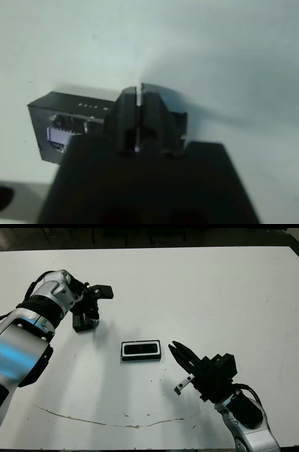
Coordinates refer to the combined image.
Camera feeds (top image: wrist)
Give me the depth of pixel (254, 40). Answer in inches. 4.1
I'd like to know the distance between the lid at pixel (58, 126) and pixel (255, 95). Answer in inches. 5.4
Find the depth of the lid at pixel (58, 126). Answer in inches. 5.1
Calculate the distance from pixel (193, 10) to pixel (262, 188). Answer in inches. 5.5
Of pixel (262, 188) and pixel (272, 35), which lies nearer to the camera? pixel (272, 35)
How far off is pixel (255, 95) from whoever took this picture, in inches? 4.6
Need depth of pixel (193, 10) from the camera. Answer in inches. 4.1
